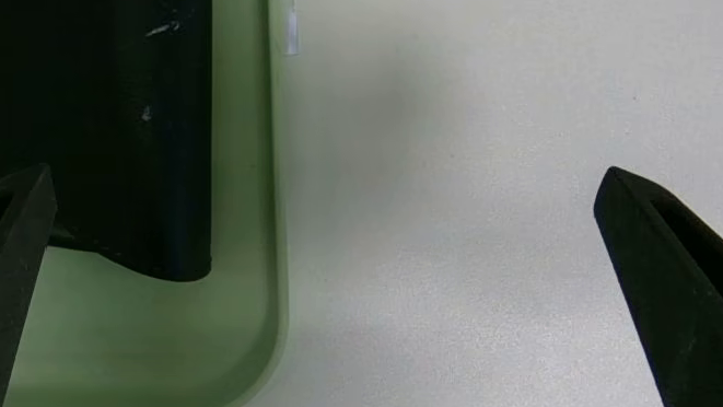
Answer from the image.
**Need the closer of the point at column 275, row 267 and the case seen at column 93, row 42 to the camera.**
the case seen at column 93, row 42

**Need the closer of the point at column 306, row 126 and the point at column 178, row 94 to the camera.**
the point at column 178, row 94

**Need the closer of the point at column 112, row 100 and the point at column 224, row 96 to the camera.**
the point at column 112, row 100

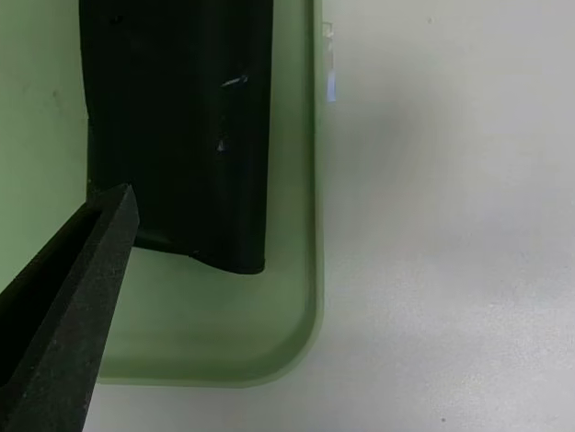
**Need the closer of the point at column 519, row 395 and the case seen at column 178, row 83 to the camera.**
the case seen at column 178, row 83

**Need the closer of the point at column 16, row 95 and the point at column 110, row 113 to the camera.**
the point at column 110, row 113

**Need the closer of the point at column 247, row 87 and the point at column 311, row 38 to the camera.**
the point at column 247, row 87

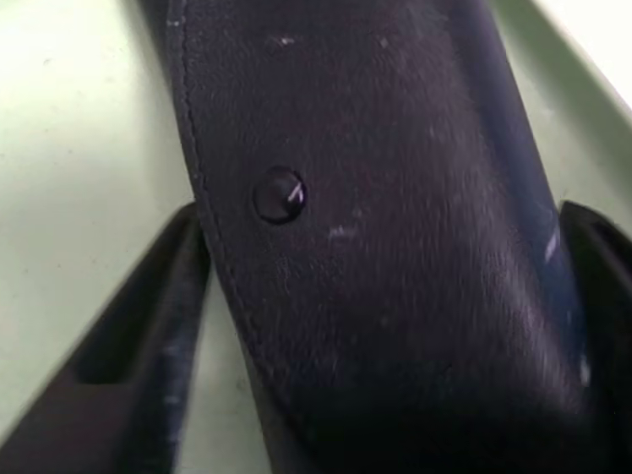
**Need the closer of the point at column 335, row 305 and the point at column 218, row 420 to the camera.**
the point at column 335, row 305

**Need the closer of the point at column 91, row 117 and the point at column 404, row 352 to the camera.**
the point at column 404, row 352

